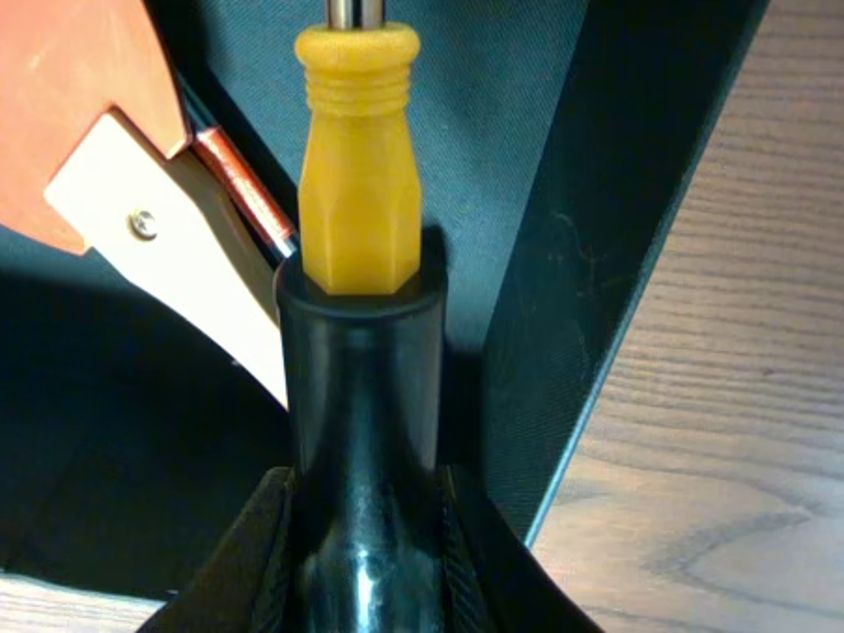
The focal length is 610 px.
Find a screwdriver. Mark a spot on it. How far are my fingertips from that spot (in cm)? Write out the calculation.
Where the fingertips would meet: pixel (361, 516), depth ≈ 9.5 cm
Screwdriver: pixel (357, 53), depth ≈ 6.7 cm
Ahead = object depth - fingertip depth = 6.7 - 9.5 = -2.8 cm
Right of the fingertips ≈ 0.0 cm
Down from the fingertips ≈ -6.2 cm
Distance = √(ahead² + right² + down²) = √((-2.8)² + 0.0² + (-6.2)²) = 6.8 cm
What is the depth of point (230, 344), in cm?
16.7
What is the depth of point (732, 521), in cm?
23.2
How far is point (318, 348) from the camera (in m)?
0.075
